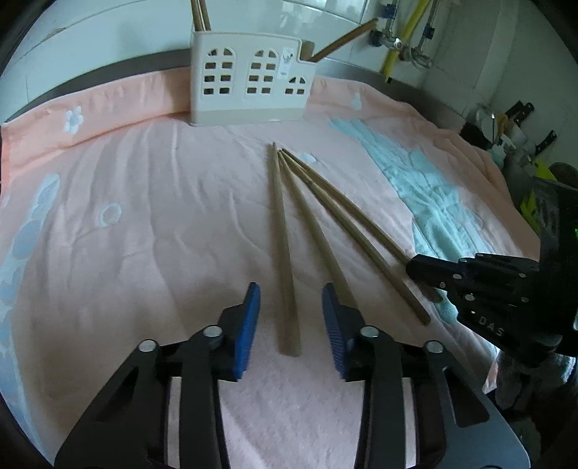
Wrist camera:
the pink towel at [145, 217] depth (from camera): 6 in
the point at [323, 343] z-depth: 5 in
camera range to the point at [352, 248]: 7 in
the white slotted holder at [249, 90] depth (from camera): 10 in
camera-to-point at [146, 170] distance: 8 in
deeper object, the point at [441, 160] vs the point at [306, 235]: the point at [441, 160]
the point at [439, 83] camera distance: 18 in
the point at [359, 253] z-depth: 7 in
